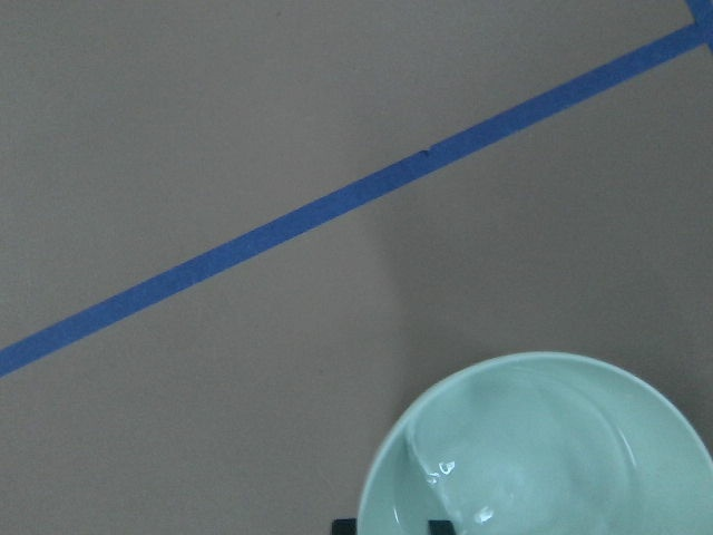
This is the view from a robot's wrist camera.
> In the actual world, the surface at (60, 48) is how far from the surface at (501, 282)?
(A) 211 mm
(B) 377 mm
(A)
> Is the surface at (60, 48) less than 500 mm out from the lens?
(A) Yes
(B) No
(A)
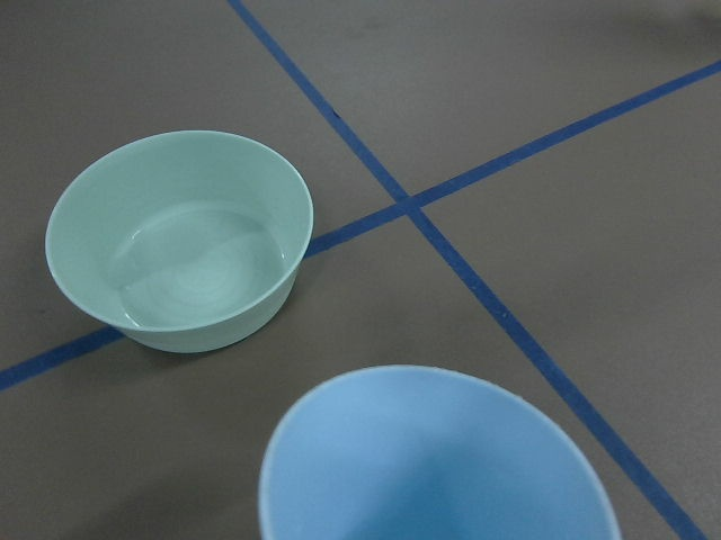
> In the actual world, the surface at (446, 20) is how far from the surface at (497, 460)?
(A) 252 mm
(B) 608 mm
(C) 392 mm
(C)
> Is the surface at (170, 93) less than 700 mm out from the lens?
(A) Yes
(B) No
(A)
